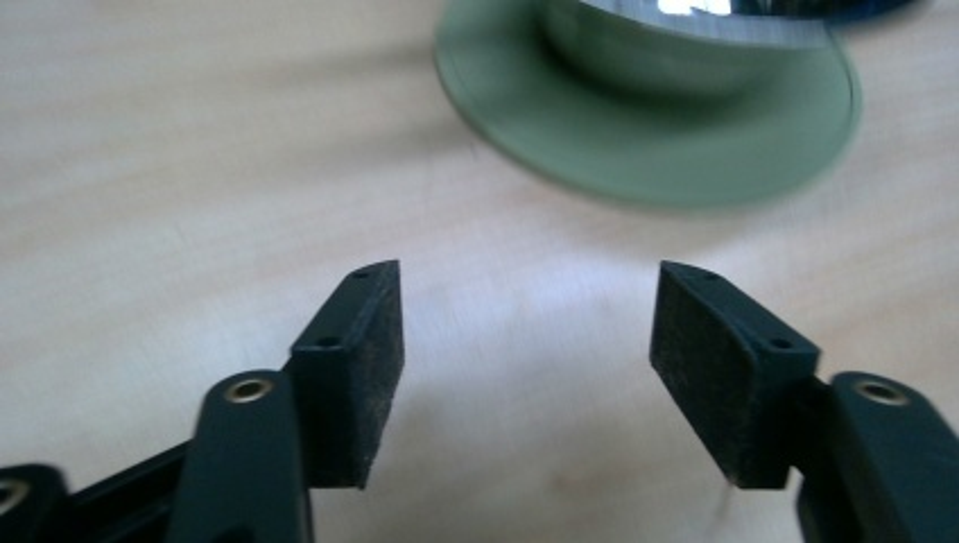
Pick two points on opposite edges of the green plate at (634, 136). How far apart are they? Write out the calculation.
Real span: about 14.0 cm
Edges: (441, 79), (846, 140)
Apparent span = sqrt((846 - 441)^2 + (140 - 79)^2) = 410 px
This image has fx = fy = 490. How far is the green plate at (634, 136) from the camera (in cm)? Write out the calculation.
Distance from the camera = focal length * real span / apparent span = 490 * 14.0 / 410 = 16.7 cm
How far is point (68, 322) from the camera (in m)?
0.12
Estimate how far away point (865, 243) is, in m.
0.15
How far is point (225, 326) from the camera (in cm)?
12.5
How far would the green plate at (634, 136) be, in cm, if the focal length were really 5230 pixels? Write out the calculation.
Distance from the camera = focal length * real span / apparent span = 5230 * 14.0 / 410 = 178.6 cm
